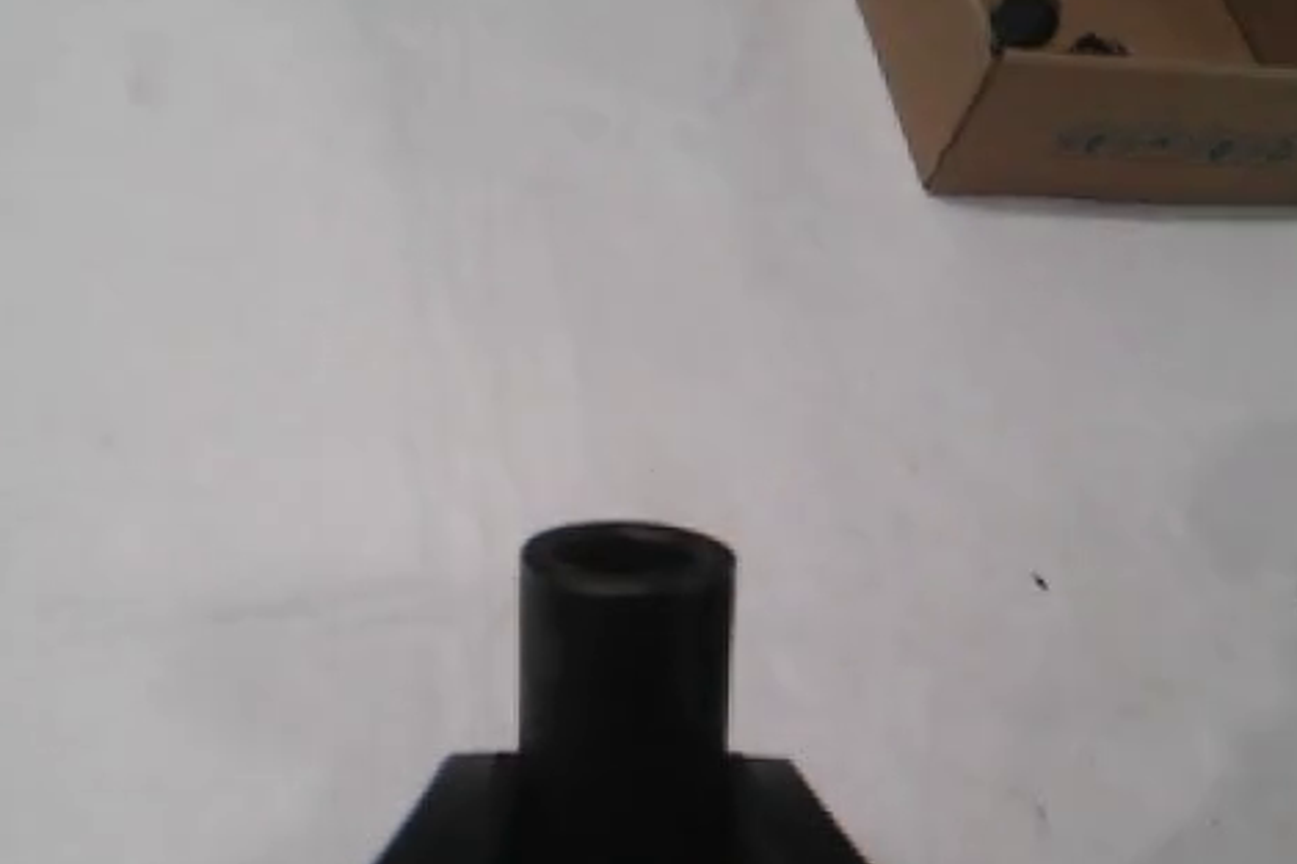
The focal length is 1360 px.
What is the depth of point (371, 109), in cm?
36.8
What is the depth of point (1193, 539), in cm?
35.2
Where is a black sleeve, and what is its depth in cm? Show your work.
Position in the image: (625, 727)
Endpoints: (520, 745), (727, 747)
Size in pixels = √((727 - 520)² + (747 - 745)²) = 207 px
Physical size ≈ 1.7 cm
Depth = focal length · physical size / size in pixels = 1360 · 1.7 / 207 = 11.2 cm
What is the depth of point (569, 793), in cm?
11.1
